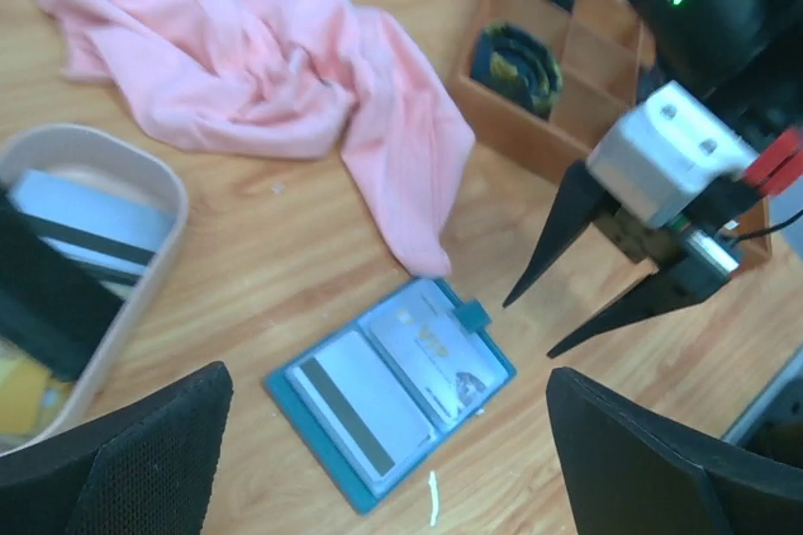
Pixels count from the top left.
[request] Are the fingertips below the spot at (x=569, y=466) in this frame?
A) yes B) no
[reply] B
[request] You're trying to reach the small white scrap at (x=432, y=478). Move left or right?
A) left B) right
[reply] B
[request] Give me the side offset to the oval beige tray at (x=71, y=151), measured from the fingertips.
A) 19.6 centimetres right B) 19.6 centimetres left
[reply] B
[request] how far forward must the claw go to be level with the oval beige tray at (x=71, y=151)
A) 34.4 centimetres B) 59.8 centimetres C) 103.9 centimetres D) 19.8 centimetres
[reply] D
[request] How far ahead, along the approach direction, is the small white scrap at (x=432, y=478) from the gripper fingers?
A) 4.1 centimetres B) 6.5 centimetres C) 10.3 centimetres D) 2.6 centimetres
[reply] B
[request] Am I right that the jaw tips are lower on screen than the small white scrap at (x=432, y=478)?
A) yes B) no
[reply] B
